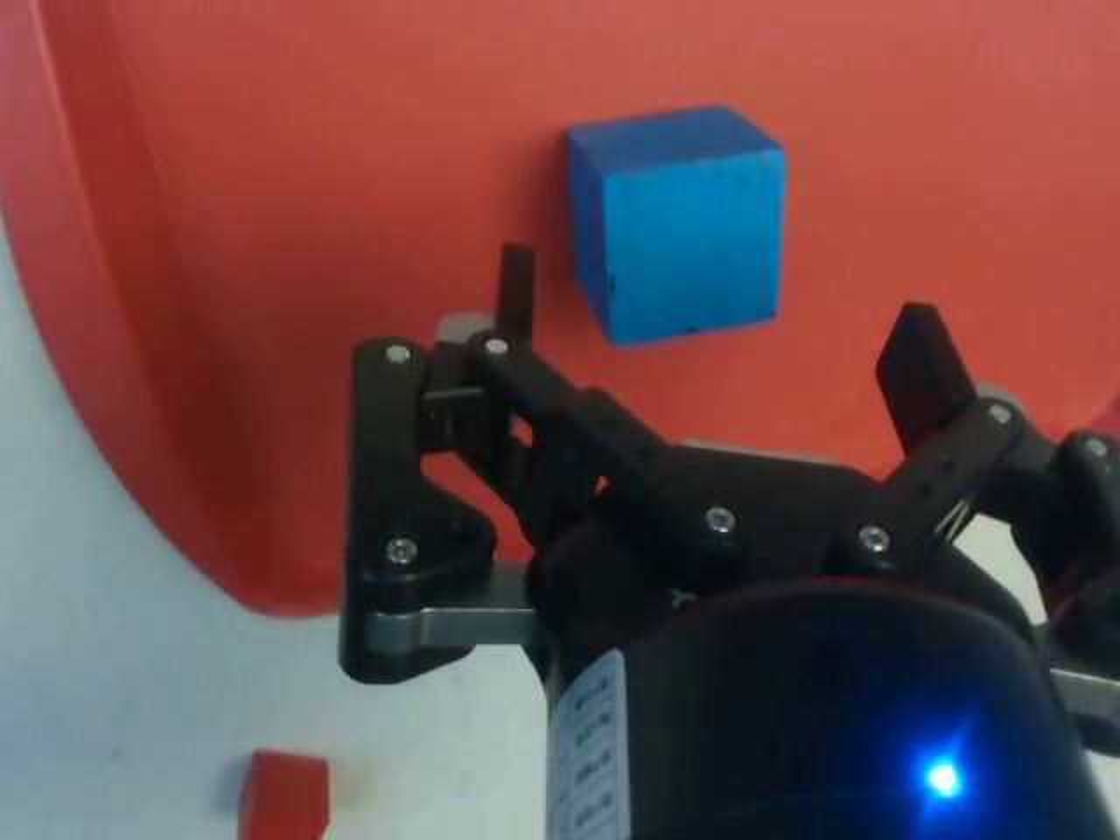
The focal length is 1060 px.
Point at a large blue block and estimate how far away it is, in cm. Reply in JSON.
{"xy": [676, 219], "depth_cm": 27.7}
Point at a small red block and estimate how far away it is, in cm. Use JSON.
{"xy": [282, 795], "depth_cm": 40.8}
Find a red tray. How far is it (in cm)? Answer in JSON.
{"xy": [315, 158], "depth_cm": 29.9}
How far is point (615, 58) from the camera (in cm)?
30.1
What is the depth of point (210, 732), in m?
0.408
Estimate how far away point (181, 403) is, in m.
0.312
